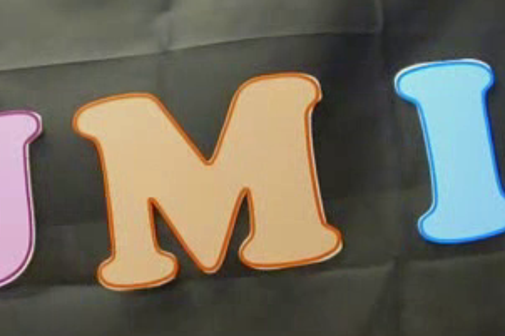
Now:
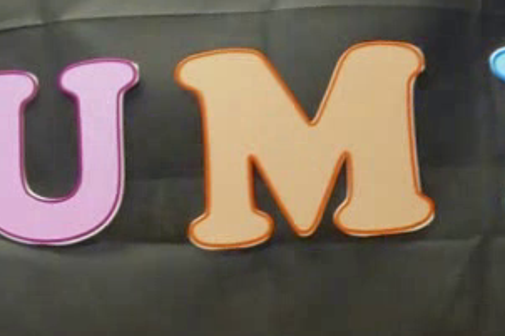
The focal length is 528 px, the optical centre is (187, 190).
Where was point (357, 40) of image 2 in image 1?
[252, 75]
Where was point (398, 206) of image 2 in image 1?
[303, 238]
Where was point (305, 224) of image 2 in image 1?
[209, 262]
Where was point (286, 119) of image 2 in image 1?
[183, 160]
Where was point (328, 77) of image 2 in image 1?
[224, 115]
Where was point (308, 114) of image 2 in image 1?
[205, 153]
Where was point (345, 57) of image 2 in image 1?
[240, 93]
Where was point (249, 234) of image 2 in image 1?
[156, 274]
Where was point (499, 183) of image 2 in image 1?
[409, 206]
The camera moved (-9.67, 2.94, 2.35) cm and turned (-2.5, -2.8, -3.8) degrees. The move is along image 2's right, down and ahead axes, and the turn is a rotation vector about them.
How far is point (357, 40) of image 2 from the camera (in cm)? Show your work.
In image 1: (252, 75)
Lens distortion: too large to triangulate
Depth ≈ 67.2 cm
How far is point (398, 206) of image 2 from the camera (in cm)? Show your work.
In image 1: (303, 238)
Lens distortion: too large to triangulate
Depth ≈ 65.6 cm
